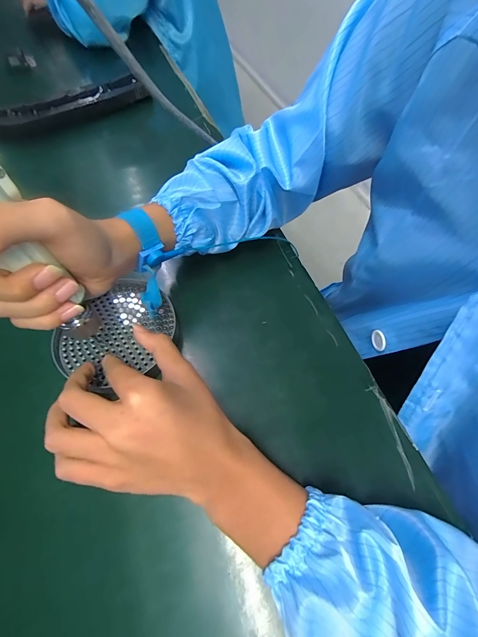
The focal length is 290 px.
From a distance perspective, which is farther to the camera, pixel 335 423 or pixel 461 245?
pixel 335 423

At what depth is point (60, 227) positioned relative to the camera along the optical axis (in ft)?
0.546

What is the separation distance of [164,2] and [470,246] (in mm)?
965

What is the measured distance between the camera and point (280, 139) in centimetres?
31.7

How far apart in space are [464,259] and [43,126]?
0.598m

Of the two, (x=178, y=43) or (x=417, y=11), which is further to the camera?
(x=178, y=43)

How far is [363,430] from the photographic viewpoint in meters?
0.252

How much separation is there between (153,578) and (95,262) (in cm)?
38.1

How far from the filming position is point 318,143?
26.7 centimetres

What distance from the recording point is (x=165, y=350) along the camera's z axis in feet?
0.763

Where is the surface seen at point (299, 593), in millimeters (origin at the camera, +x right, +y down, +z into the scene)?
(33, 150, 159)

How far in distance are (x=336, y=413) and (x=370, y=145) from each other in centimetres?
24.0

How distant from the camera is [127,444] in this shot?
0.181m

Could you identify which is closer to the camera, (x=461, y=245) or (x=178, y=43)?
(x=461, y=245)

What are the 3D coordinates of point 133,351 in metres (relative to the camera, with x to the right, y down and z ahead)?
(-0.100, 0.032, 0.276)

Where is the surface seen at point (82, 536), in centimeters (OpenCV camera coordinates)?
(-22.0, 30.6, 40.9)

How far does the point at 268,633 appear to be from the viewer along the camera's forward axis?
18.9 centimetres

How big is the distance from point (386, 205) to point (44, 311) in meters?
0.286

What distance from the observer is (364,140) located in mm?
257

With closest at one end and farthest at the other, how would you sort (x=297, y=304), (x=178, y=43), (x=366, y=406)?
(x=366, y=406) → (x=297, y=304) → (x=178, y=43)

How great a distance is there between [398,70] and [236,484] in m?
0.307

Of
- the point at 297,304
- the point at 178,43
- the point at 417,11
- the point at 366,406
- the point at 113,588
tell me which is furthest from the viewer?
the point at 178,43

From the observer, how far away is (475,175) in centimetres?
17.5
